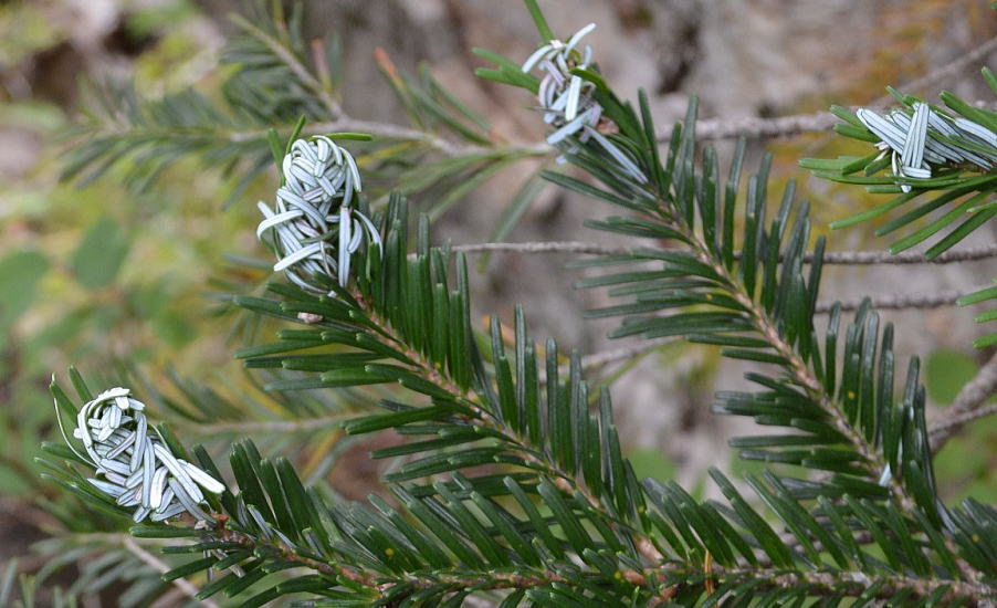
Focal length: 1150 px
The range from the camera to the rosette of white needles at (138, 461) is 243 millimeters.
From the rosette of white needles at (138, 461) to the spot at (509, 419) it is 86 millimeters.
Along the camera's viewing axis, the spot at (509, 419) is 279 millimeters out.
The spot at (600, 156) sits 291 millimeters from the camera.
From the spot at (357, 243) to the spot at (698, 517) it is 99 millimeters.
The range from the camera to the spot at (357, 243) is 260 millimeters.
By my estimate, the spot at (698, 517) is 262 millimeters from the camera.
